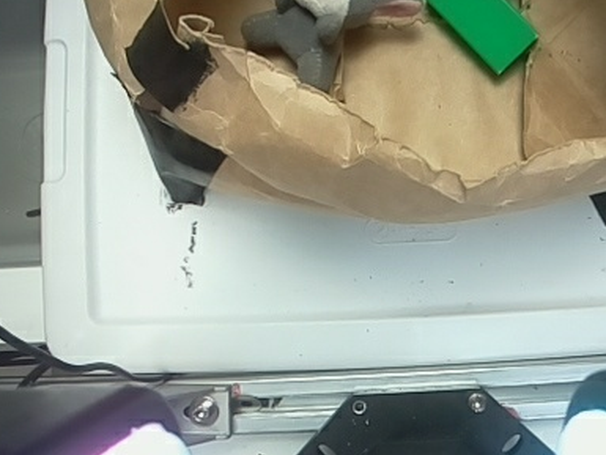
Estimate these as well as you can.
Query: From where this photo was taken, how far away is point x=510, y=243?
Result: 27.2 centimetres
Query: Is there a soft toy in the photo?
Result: Yes, part of a soft toy is visible near the top.
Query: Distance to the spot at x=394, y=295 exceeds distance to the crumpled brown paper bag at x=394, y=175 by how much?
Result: 12.0 centimetres
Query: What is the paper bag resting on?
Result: The paper bag is resting on a white plastic surface that looks like a lid.
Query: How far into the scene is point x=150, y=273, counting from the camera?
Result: 29.3 centimetres
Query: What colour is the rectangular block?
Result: The rectangular block is green.
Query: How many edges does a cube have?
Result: Twelve edges
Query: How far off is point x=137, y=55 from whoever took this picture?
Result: 17.2 centimetres
